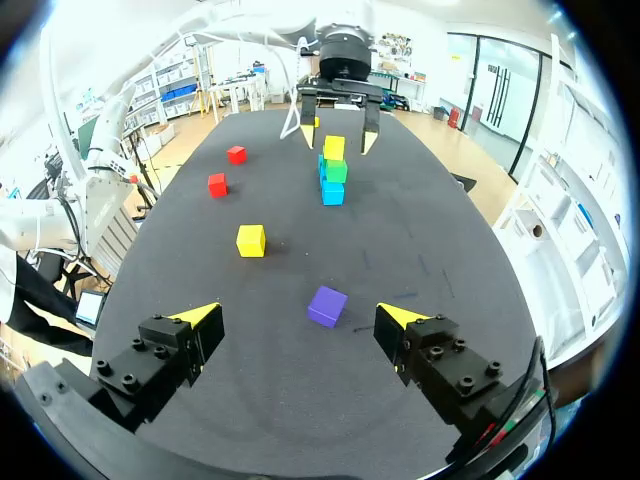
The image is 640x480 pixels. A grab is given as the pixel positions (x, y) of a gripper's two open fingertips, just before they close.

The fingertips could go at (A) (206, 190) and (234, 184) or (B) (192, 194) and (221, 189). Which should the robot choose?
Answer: A

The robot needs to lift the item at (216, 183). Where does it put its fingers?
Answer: [[207, 191], [233, 186]]

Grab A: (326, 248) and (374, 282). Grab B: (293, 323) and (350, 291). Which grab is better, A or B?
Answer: B

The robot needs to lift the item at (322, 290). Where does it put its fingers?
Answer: [[305, 301], [349, 320]]

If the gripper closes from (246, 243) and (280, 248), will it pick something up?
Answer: No

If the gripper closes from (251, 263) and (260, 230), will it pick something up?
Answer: Yes

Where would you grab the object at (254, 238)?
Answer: [[234, 245], [272, 245]]

